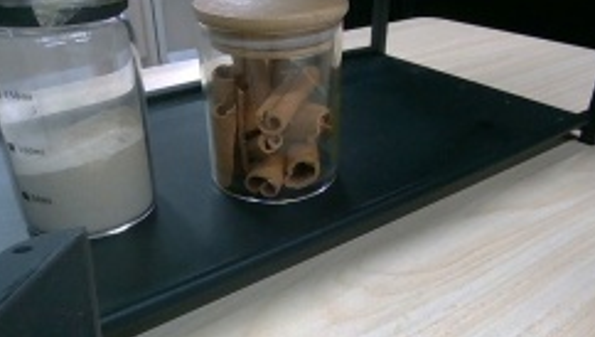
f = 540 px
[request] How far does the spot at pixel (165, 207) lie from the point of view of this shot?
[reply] It's about 254 mm away.
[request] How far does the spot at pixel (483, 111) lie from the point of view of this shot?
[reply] It's about 362 mm away.
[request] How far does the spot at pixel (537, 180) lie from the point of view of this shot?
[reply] It's about 297 mm away.
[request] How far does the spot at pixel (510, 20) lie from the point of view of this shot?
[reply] It's about 1144 mm away.
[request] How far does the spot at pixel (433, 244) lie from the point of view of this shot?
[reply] It's about 242 mm away.
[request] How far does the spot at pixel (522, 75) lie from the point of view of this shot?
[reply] It's about 468 mm away.
